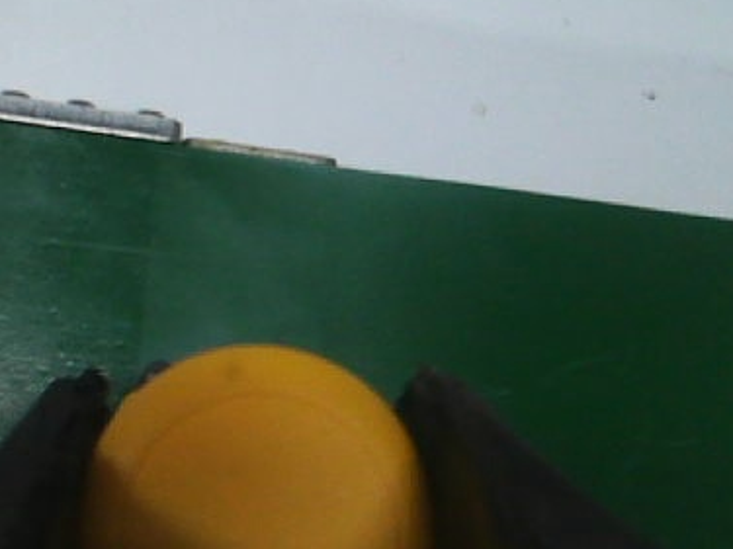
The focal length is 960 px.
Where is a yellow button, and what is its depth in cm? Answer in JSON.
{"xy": [258, 536], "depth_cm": 10.2}
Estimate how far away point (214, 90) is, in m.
0.272
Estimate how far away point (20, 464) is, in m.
0.097
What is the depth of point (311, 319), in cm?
18.9
